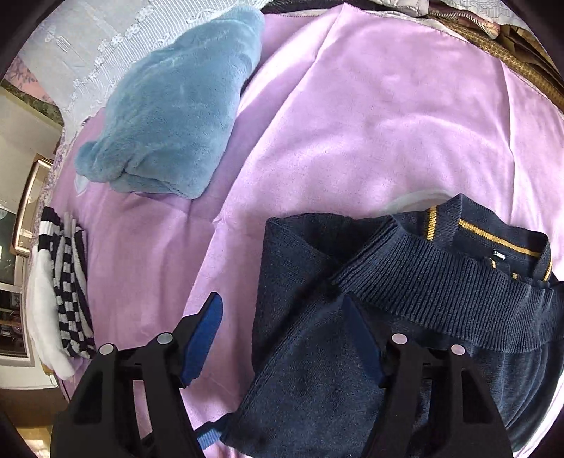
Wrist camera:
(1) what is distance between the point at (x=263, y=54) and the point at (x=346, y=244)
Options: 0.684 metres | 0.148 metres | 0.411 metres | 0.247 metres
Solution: 0.247 metres
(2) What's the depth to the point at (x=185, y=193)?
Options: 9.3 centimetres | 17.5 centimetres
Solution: 17.5 centimetres
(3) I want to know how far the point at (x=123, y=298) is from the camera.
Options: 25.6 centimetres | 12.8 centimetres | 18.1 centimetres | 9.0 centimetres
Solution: 18.1 centimetres
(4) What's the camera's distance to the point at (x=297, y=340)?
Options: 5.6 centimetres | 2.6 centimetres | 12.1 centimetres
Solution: 12.1 centimetres
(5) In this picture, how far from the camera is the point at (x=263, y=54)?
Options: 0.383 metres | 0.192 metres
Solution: 0.192 metres
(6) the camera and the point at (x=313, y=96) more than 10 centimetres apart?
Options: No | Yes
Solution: Yes
